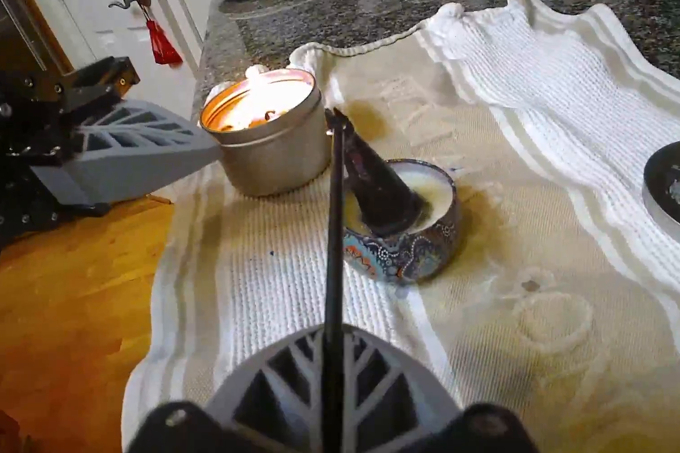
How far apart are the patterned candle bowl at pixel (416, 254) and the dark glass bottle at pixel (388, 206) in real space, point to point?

Approximately 24 mm.

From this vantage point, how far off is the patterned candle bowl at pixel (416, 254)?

Approximately 188 mm.

